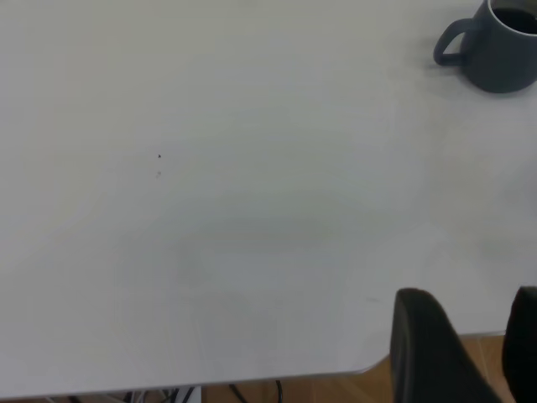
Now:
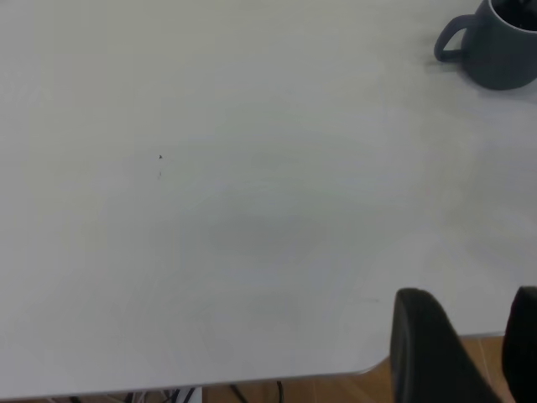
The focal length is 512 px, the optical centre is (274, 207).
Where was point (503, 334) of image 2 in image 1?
[503, 333]
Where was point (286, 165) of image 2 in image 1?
[287, 167]
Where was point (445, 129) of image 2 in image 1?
[445, 132]
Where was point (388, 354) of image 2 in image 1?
[388, 353]
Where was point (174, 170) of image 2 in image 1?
[176, 171]
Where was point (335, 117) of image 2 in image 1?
[336, 119]
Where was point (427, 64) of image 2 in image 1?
[427, 67]
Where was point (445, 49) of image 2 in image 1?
[444, 52]
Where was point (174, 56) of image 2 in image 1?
[176, 58]
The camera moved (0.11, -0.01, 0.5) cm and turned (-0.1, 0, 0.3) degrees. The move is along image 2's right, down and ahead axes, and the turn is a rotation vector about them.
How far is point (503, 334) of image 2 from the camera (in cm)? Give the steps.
In image 1: (503, 333)
Lens distortion: small
Corrected for the turn = (503, 333) rotated by (0.1, 0, -0.3) degrees = (504, 331)
Shift in y = 331 − 334 = -3 px, too small to triangulate
Depth ≈ 46.0 cm
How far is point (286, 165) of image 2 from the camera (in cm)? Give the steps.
In image 1: (287, 167)
Lens distortion: small
Corrected for the turn = (287, 167) rotated by (0.1, 0, -0.3) degrees = (287, 166)
Shift in x = 287 − 286 = 1 px, too small to triangulate
Depth ≈ 53.6 cm
